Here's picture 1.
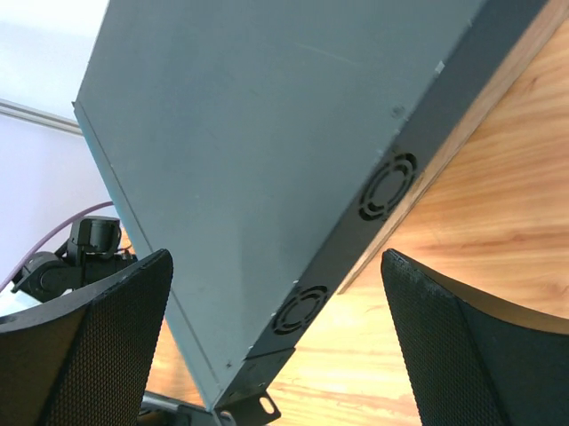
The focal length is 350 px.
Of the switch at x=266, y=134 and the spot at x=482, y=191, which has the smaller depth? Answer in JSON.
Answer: {"result": "switch at x=266, y=134"}
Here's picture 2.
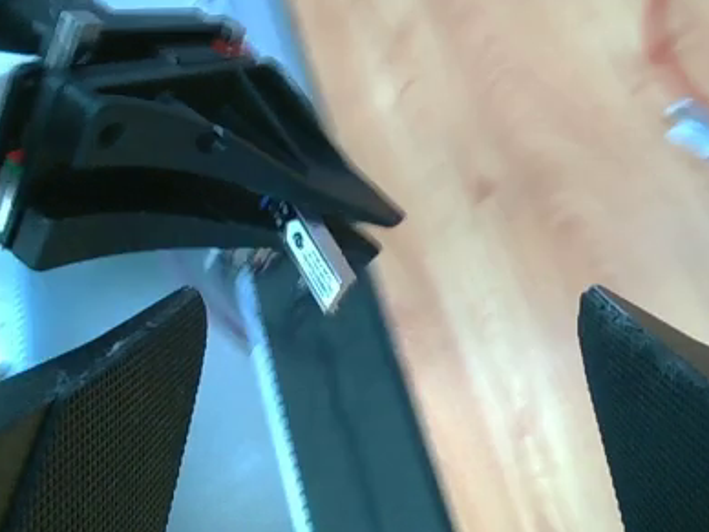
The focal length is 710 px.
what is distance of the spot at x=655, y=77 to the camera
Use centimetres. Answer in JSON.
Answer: {"result_cm": 49.5}
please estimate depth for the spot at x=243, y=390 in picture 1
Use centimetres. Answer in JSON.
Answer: {"result_cm": 20.0}
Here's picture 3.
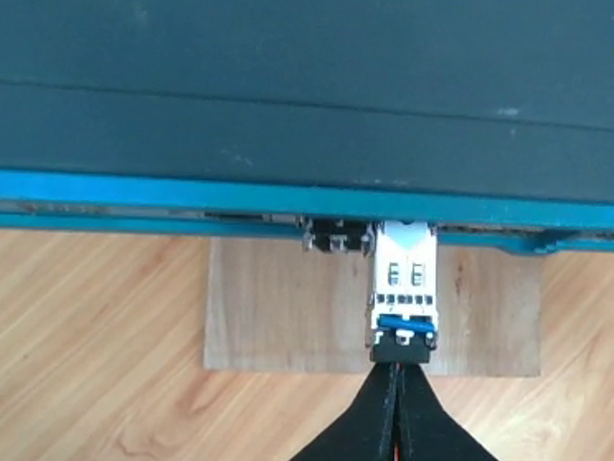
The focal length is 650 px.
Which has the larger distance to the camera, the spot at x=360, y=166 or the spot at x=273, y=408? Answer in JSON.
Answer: {"result": "spot at x=273, y=408"}
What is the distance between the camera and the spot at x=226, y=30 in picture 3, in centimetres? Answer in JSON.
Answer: {"result_cm": 12.4}
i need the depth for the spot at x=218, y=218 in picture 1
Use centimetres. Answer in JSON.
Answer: {"result_cm": 21.1}
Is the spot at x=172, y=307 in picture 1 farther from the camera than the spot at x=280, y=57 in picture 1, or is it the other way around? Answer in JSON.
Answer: {"result": "spot at x=172, y=307 in picture 1"}
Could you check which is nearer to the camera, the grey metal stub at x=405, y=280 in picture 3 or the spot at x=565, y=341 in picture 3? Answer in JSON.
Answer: {"result": "grey metal stub at x=405, y=280 in picture 3"}
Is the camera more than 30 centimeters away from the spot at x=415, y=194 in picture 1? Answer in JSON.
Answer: {"result": true}
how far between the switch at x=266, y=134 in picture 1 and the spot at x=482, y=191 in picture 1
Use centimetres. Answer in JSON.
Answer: {"result_cm": 31.9}
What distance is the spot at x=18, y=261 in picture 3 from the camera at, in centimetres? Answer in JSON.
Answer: {"result_cm": 41.6}
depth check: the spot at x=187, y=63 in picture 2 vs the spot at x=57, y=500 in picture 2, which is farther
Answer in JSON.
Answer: {"result": "spot at x=187, y=63 in picture 2"}
